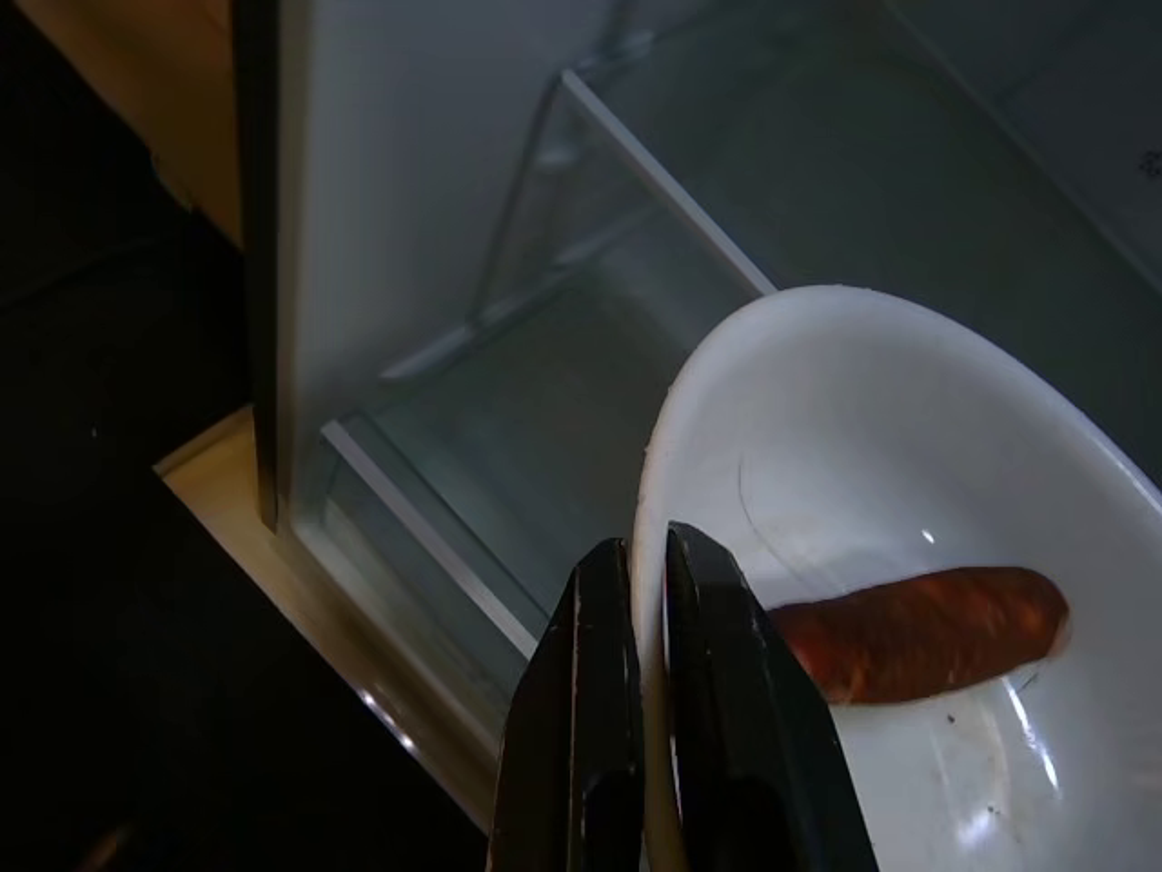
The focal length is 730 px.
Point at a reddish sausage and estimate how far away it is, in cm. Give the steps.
Location: (917, 634)
Endpoints: (911, 579), (936, 694)
Size in pixels = √((936 − 911)² + (694 − 579)²) = 118 px
Physical size ≈ 2.4 cm
Distance from the camera = focal length × physical size ÷ size in pixels = 730 × 2.4 ÷ 118 = 14.8 cm
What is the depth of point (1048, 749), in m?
0.161
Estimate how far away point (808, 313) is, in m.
0.139
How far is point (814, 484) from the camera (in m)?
0.165
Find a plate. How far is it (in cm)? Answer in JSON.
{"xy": [906, 475], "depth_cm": 17.0}
